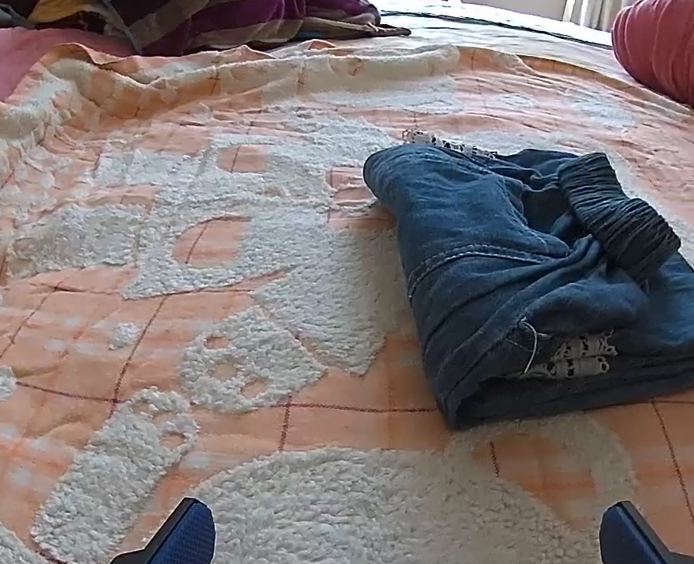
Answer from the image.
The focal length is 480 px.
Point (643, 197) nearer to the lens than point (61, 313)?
No.
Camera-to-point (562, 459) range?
Around 16.1cm.
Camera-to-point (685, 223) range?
Somewhere near 33.5cm.
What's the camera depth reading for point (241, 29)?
The camera is 64.3cm from point (241, 29).
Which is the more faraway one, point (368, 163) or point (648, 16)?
Point (648, 16), I'd say.
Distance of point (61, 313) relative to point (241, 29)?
~56.9cm
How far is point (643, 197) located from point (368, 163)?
I get 25.5cm.
